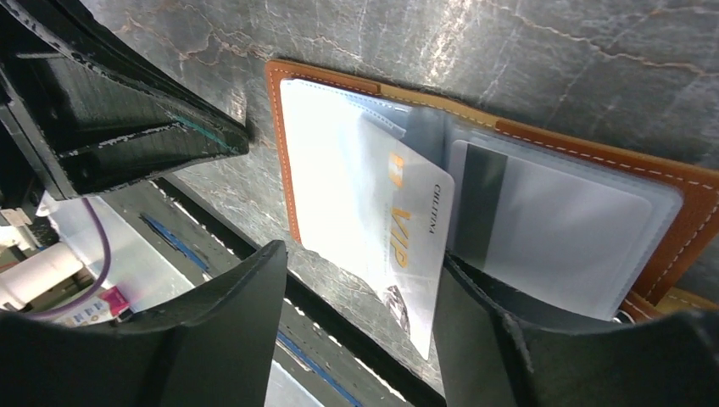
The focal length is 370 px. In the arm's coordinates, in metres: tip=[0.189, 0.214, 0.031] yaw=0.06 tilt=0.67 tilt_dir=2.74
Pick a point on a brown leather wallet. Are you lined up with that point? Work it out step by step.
Brown leather wallet: pixel (690, 235)
Where the gripper would land if lowered straight down: (366, 236)
Offset right in the picture ≈ 0.094 m
Offset up in the picture ≈ 0.037 m
Picture right, in the arm's axes = (cos(yaw), sin(yaw)) = (cos(0.06), sin(0.06)) = (0.998, 0.060)
Picture up, in the arm's axes = (-sin(yaw), cos(yaw)) = (-0.060, 0.998)
Move = offset right × picture right + offset up × picture up = 0.094 × (0.998, 0.060) + 0.037 × (-0.060, 0.998) = (0.092, 0.043) m
New position = tip + move = (0.189, 0.214) + (0.092, 0.043) = (0.281, 0.257) m
Length of the move = √(0.092² + 0.043²) = 0.102 m
Lined up (within 0.02 m)? 0.102 ≥ 0.02, so no
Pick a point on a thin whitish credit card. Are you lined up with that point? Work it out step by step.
Thin whitish credit card: pixel (373, 192)
Where the gripper would land if lowered straight down: (366, 236)
Offset right in the picture ≈ 0.003 m
Offset up in the picture ≈ 0.023 m
Picture right, in the arm's axes = (cos(yaw), sin(yaw)) = (cos(0.06), sin(0.06)) = (0.998, 0.060)
Picture up, in the arm's axes = (-sin(yaw), cos(yaw)) = (-0.060, 0.998)
Move = offset right × picture right + offset up × picture up = 0.003 × (0.998, 0.060) + 0.023 × (-0.060, 0.998) = (0.002, 0.023) m
New position = tip + move = (0.189, 0.214) + (0.002, 0.023) = (0.191, 0.237) m
Length of the move = √(0.002² + 0.023²) = 0.023 m
Lined up (within 0.02 m)? 0.023 ≥ 0.02, so no
